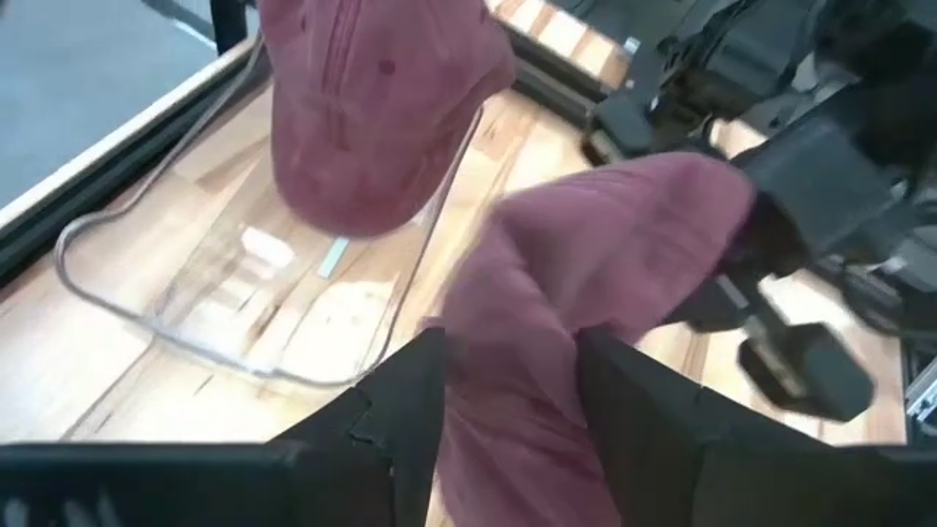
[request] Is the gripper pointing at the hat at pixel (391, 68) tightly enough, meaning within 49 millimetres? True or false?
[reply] false
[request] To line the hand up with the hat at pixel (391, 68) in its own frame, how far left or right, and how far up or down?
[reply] left 5.8 centimetres, up 7.1 centimetres
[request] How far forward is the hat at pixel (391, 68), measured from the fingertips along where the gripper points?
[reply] 20.3 centimetres
